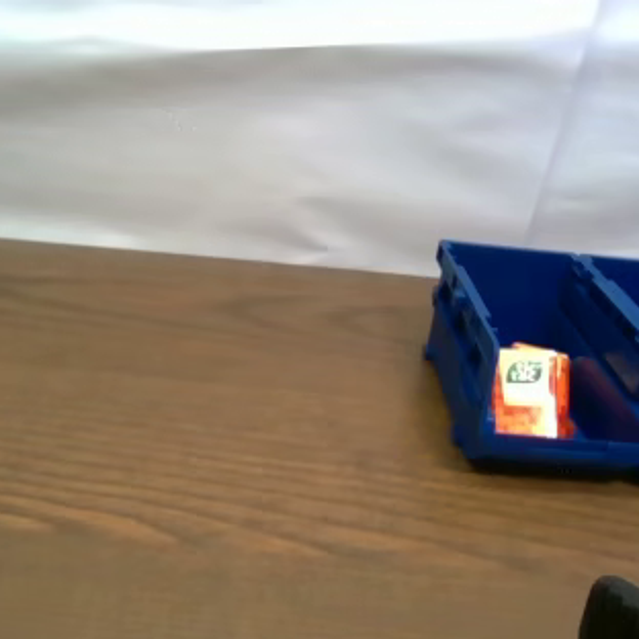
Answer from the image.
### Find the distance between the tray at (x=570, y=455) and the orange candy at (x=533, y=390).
Around 41 millimetres

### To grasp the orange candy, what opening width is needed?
Around 42 millimetres

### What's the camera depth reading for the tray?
Around 360 millimetres

